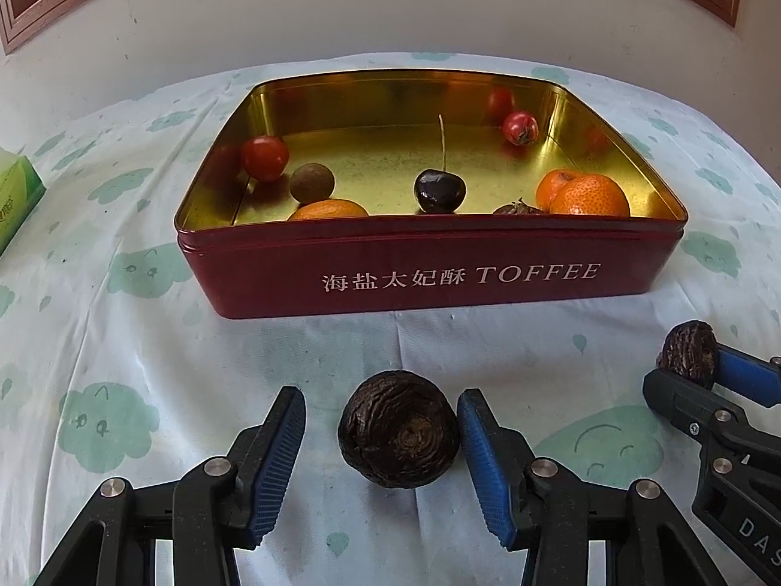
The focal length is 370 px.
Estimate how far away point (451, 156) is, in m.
0.241
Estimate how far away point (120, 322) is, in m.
0.156
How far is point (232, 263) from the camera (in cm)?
13.3
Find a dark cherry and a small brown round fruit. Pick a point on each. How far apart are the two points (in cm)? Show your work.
Dark cherry: pixel (439, 190), depth ≈ 18.4 cm
Small brown round fruit: pixel (399, 433), depth ≈ 10.3 cm
Difference in the image plane ≈ 9.9 cm
Depth difference = 18.4 - 10.3 = 8.1 cm
Straight-line distance = √(difference in the image plane² + depth difference²) = √(9.9² + 8.1²) = 12.8 cm
